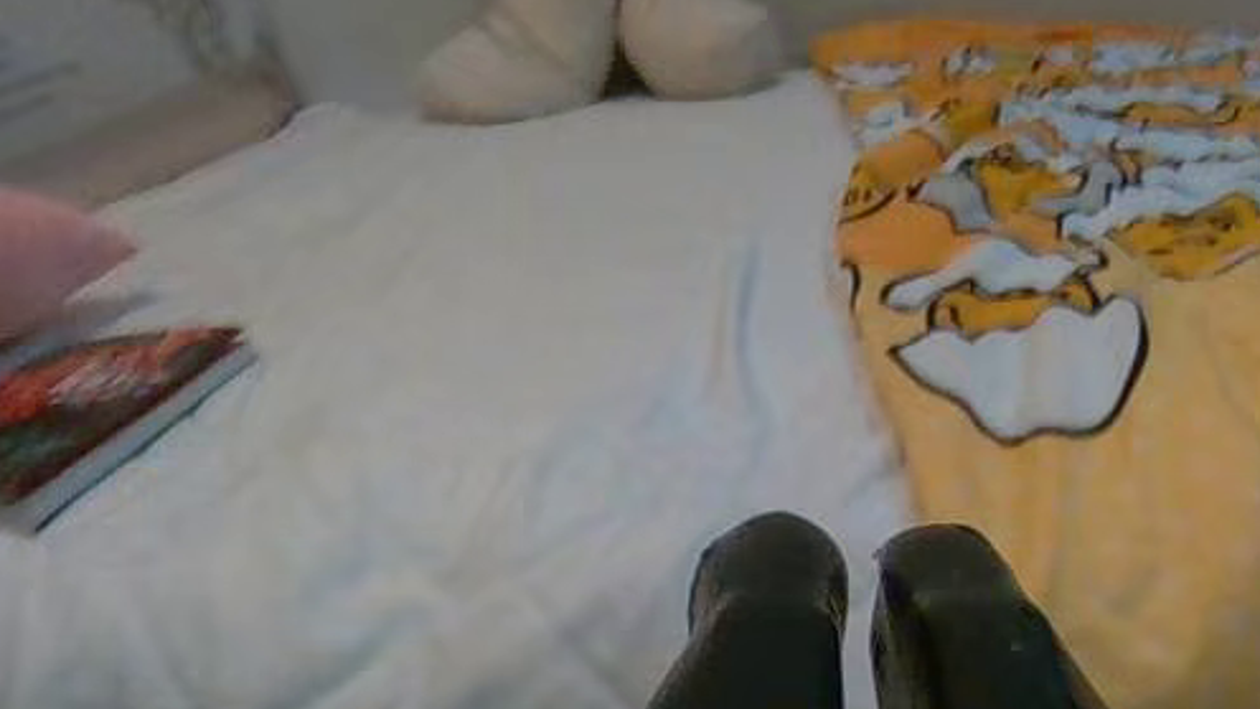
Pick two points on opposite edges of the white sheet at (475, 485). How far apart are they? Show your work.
Physical span ≈ 40.5 cm
Edge pixels: (66, 511), (893, 459)
Apparent span = √((893 - 66)² + (511 - 459)²) = 829 px
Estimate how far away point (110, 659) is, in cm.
43.7
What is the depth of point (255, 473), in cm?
52.2
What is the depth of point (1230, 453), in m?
0.431
